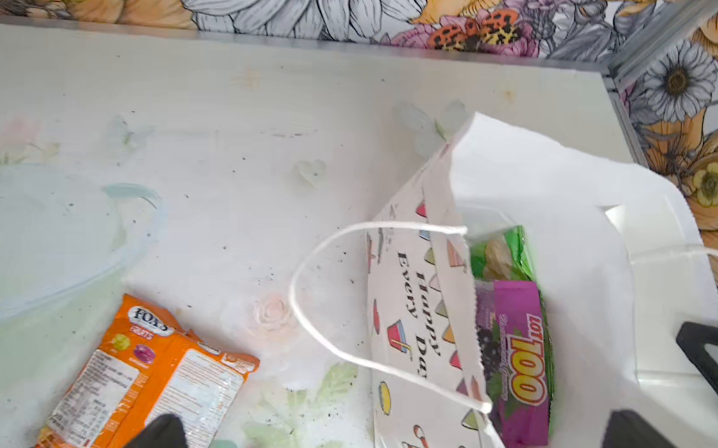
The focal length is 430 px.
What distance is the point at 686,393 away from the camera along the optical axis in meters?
0.262

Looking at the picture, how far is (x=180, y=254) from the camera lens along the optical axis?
0.457 m

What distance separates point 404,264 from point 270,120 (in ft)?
0.996

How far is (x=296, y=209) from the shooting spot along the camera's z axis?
498mm

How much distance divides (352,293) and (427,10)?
0.374m

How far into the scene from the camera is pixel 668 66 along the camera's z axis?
666mm

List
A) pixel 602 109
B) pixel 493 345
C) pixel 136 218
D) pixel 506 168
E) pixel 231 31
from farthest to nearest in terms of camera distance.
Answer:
1. pixel 602 109
2. pixel 231 31
3. pixel 136 218
4. pixel 493 345
5. pixel 506 168

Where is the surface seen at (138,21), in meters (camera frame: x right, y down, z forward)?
(-0.269, -0.236, 0.547)

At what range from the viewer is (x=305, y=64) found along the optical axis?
1.858 feet

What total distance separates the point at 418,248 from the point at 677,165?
63.9 centimetres

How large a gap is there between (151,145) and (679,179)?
30.55 inches

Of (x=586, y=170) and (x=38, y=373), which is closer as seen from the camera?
(x=586, y=170)

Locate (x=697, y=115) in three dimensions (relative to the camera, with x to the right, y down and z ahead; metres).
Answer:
(0.536, -0.162, 0.626)

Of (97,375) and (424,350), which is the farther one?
(97,375)

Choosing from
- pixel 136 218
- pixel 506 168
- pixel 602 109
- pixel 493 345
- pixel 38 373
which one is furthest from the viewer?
pixel 602 109

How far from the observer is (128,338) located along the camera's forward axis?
393mm

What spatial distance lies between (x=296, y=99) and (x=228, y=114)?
0.082m

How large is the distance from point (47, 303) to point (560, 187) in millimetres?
452

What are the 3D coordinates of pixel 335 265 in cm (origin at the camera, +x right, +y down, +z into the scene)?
(-2.4, 4.1, 48.6)

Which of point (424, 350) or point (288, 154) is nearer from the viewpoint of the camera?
point (424, 350)

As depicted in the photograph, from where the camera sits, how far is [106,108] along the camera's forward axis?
49.0cm

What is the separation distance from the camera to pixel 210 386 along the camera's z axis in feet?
1.294

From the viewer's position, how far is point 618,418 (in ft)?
0.308
